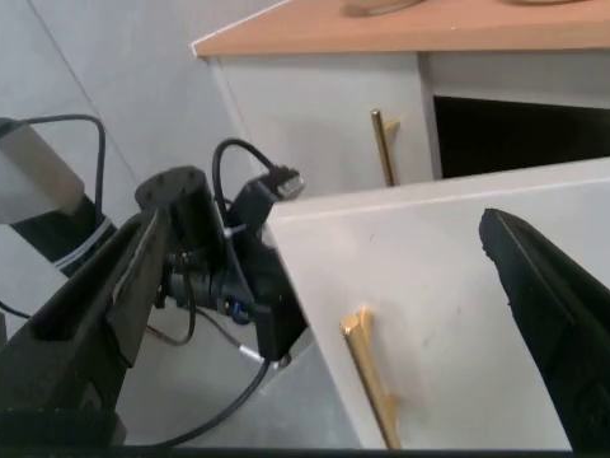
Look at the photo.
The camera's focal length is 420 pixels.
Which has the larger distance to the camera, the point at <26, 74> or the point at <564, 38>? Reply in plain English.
The point at <26, 74> is deeper.

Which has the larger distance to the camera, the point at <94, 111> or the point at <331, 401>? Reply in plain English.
The point at <331, 401> is deeper.

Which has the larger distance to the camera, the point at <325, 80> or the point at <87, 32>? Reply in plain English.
The point at <87, 32> is deeper.

